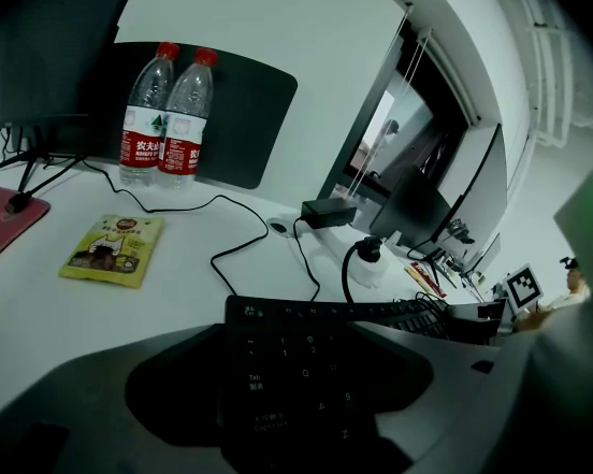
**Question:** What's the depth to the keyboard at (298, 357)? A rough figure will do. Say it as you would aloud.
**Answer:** nine centimetres

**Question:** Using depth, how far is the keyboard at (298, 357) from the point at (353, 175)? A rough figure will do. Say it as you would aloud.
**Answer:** seventy-nine centimetres

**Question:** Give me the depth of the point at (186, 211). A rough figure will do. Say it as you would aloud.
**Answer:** nineteen centimetres

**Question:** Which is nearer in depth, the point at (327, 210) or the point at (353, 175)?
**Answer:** the point at (327, 210)

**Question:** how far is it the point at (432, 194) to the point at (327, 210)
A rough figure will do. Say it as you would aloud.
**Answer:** forty-five centimetres

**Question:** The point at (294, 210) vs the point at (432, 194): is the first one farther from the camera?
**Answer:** no

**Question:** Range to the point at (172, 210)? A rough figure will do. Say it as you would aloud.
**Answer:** eighteen centimetres

